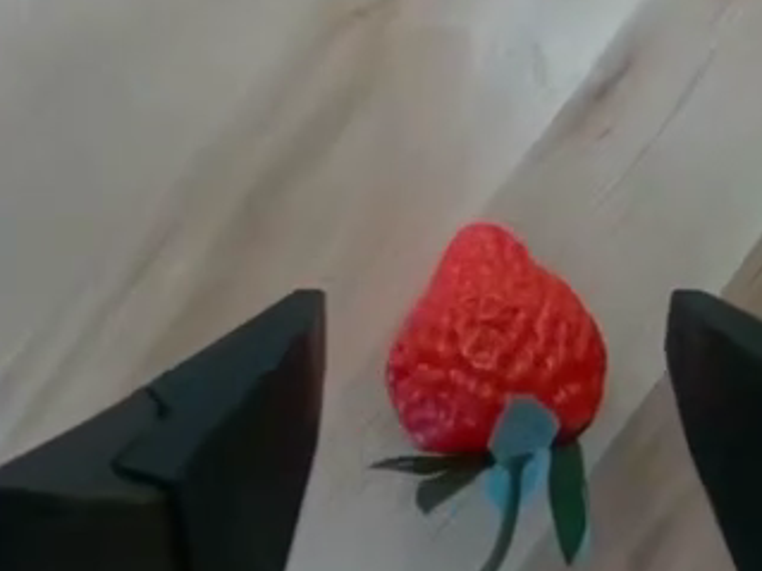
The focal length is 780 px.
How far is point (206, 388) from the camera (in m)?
0.074
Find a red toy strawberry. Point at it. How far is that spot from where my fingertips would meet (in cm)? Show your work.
Where the fingertips would meet: at (515, 331), depth ≈ 11.0 cm
Red toy strawberry: at (498, 357), depth ≈ 11.2 cm
Ahead = object depth − fingertip depth = 11.2 − 11.0 = 0.2 cm
Right of the fingertips ≈ -0.2 cm
Down from the fingertips ≈ 0.4 cm
Straight-line distance = √(ahead² + right² + down²) = √(0.2² + (-0.2)² + 0.4²) = 0.5 cm
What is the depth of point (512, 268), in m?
0.120
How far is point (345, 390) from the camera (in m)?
0.132
